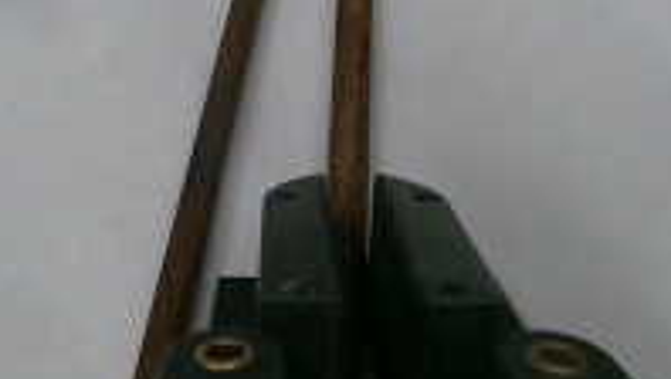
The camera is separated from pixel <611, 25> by 13 centimetres.
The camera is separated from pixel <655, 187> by 12 centimetres.
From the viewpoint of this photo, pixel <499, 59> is 13 centimetres away.
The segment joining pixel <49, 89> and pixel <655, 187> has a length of 10 centimetres.
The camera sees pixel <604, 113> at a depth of 13 centimetres.
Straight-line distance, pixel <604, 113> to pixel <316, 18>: 5 centimetres.
